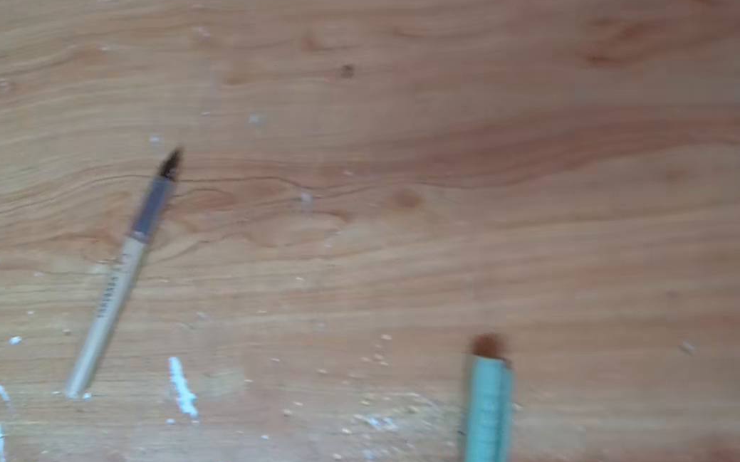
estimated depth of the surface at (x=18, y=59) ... 0.22 m.
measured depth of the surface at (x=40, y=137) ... 0.22 m.
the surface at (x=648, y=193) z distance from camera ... 0.24 m.
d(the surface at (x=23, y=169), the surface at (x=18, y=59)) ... 0.05 m.
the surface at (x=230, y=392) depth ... 0.22 m.
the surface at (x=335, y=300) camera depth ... 0.23 m.
